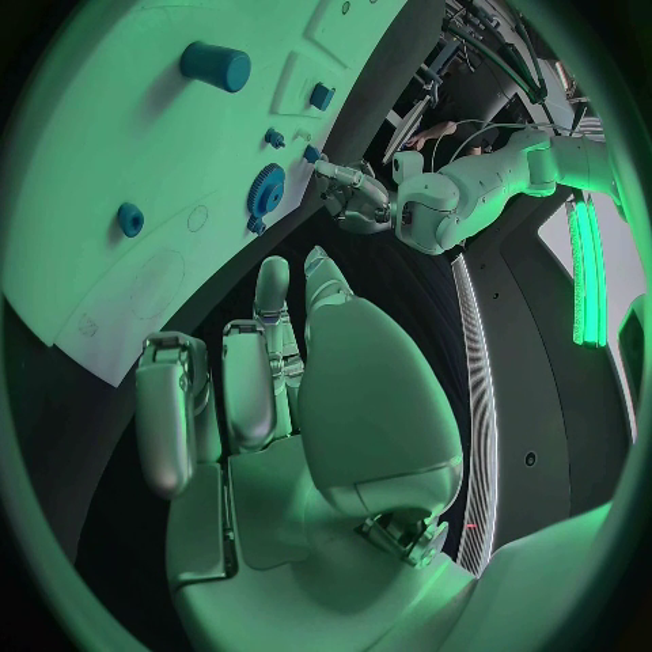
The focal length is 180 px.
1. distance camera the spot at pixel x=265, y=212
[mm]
216 mm
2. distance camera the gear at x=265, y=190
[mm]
191 mm
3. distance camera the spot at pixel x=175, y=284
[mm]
154 mm
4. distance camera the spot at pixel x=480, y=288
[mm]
1707 mm
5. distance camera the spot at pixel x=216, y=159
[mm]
112 mm
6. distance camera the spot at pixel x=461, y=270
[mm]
2062 mm
